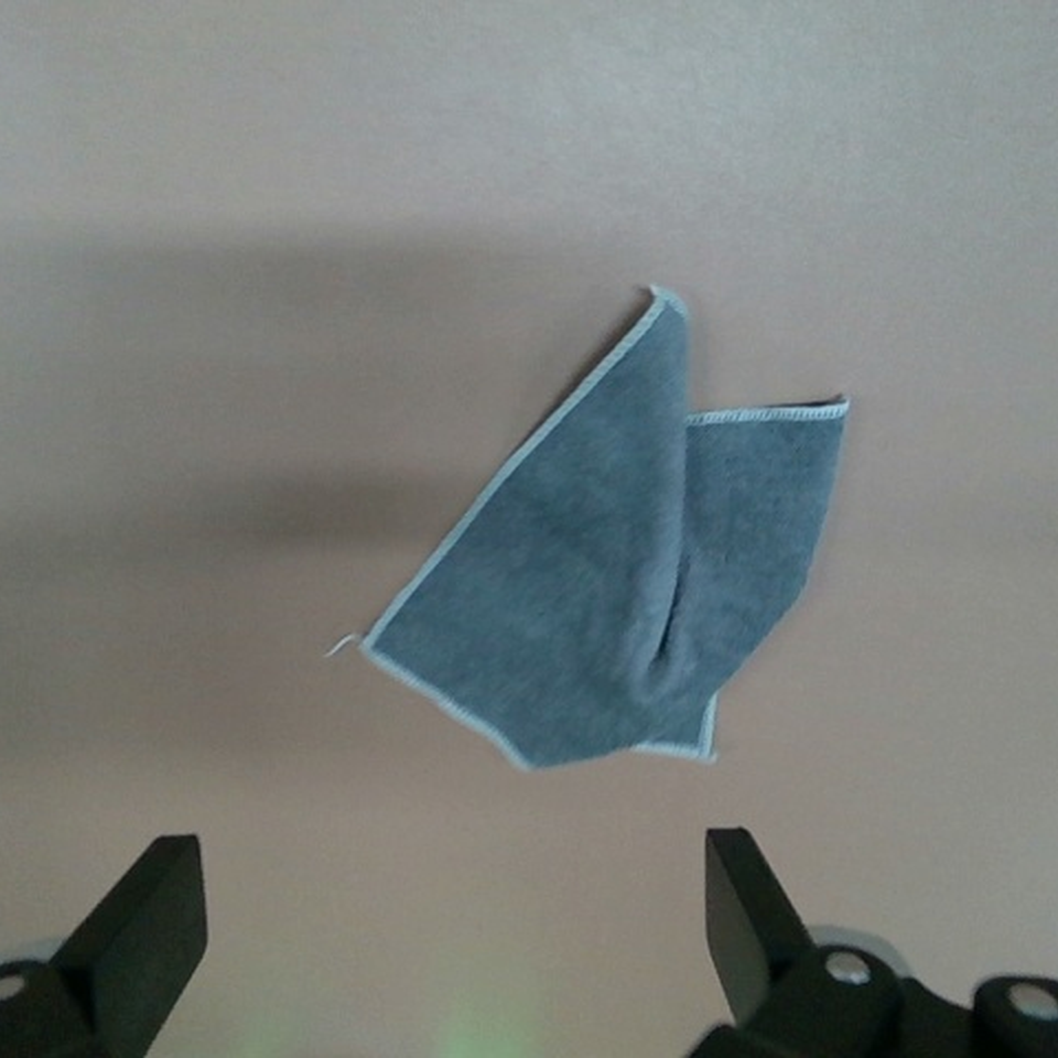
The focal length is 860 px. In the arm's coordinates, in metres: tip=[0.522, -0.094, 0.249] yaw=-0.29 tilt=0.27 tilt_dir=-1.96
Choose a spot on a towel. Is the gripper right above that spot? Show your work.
Towel: pixel (633, 552)
Going straight down, the gripper lands at: (499, 452)
Error right in the picture ≈ 0.064 m
Error up in the picture ≈ -0.049 m
Picture right, in the arm's axes = (cos(yaw), sin(yaw)) = (cos(-0.29), sin(-0.29)) = (0.958, -0.286)
Picture up, in the arm's axes = (-sin(yaw), cos(yaw)) = (0.286, 0.958)
Move = error right × picture right + error up × picture up = 0.064 × (0.958, -0.286) + (-0.049) × (0.286, 0.958) = (0.047, -0.065) m
Goal = tip + move = (0.522, -0.094) + (0.047, -0.065) = (0.569, -0.159) m
Distance to move = √(0.047² + (-0.065)²) = 0.080 m
Lined up (within 0.02 m)? 0.080 ≥ 0.02, so no
